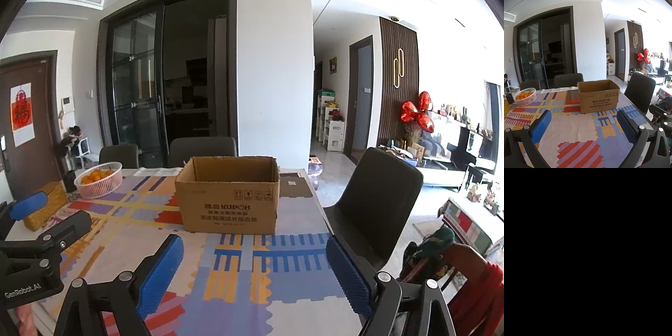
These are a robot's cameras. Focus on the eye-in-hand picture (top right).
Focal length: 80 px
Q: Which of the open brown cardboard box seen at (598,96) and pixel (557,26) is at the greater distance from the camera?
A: pixel (557,26)
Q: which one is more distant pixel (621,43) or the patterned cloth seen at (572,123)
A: pixel (621,43)
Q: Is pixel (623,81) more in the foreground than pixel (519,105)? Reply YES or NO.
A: NO
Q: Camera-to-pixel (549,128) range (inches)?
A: 13.4 in
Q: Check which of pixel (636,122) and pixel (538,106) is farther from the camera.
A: pixel (538,106)
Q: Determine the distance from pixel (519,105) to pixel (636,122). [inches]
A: 35.4 in
